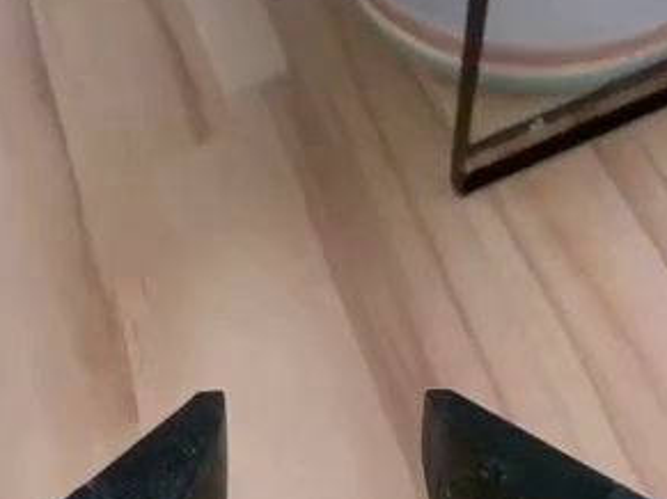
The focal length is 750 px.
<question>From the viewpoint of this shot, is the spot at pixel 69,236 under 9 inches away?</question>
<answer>no</answer>
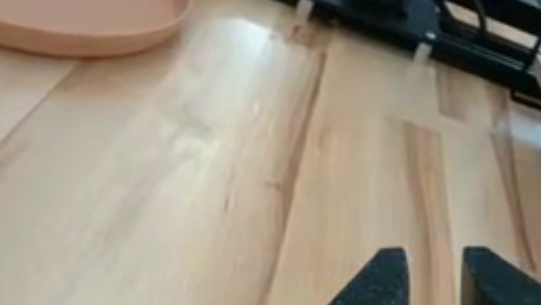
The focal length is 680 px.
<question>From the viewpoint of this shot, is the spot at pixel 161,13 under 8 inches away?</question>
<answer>no</answer>
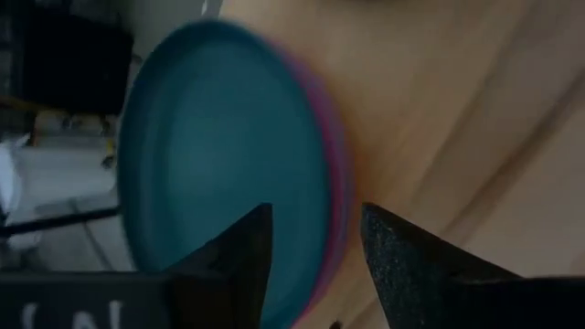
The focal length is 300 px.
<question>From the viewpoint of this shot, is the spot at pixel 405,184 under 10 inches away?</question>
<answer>yes</answer>
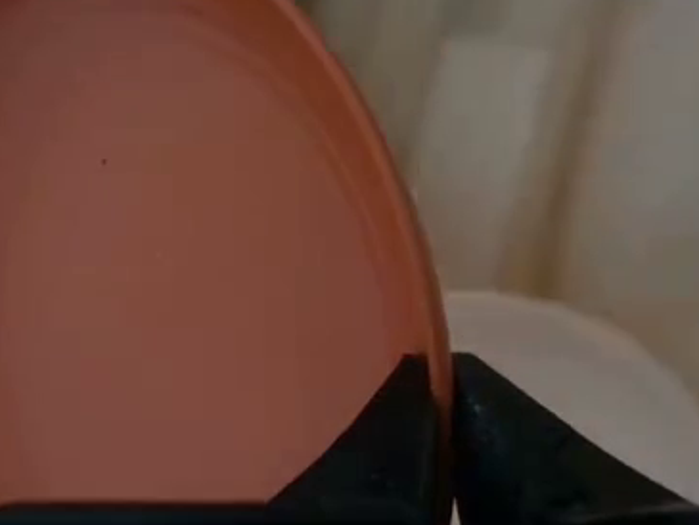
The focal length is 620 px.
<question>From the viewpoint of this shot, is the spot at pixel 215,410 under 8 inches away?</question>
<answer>yes</answer>
